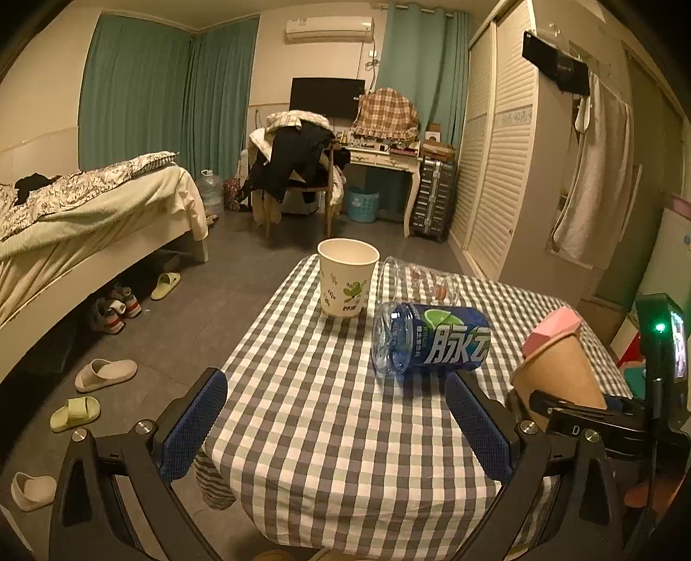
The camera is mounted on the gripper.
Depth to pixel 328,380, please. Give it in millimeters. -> 240 millimeters
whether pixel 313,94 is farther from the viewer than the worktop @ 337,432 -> Yes
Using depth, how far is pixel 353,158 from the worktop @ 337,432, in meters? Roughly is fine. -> 2.19 meters
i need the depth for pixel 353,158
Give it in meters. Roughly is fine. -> 1.99 meters
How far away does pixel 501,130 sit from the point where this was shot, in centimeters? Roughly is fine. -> 119 centimeters
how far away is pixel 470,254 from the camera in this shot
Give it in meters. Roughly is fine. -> 1.72 meters
